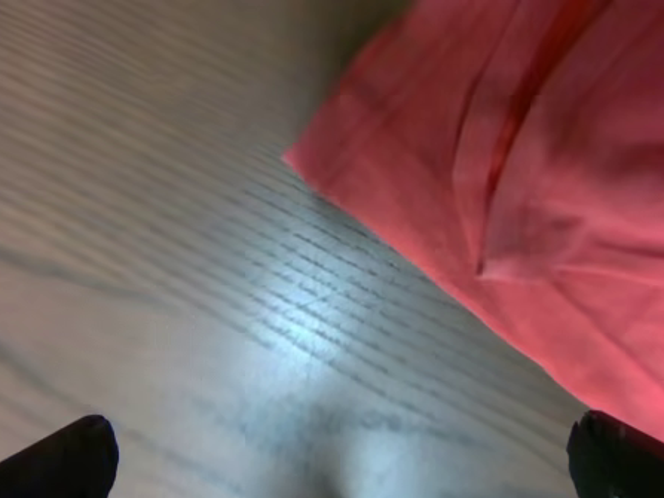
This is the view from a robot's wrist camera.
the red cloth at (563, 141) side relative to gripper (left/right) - Right.
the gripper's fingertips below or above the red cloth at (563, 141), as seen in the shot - Below.
